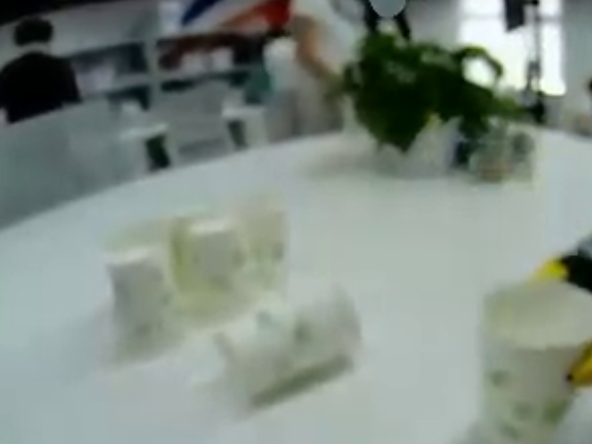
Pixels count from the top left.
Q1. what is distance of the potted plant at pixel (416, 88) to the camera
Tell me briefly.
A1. Looks like 758 millimeters.

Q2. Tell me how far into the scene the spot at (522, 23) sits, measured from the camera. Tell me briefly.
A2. Looks like 1799 millimeters.

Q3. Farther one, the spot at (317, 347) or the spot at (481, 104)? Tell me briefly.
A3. It's the spot at (481, 104).

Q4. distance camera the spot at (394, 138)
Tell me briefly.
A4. Around 832 millimeters.

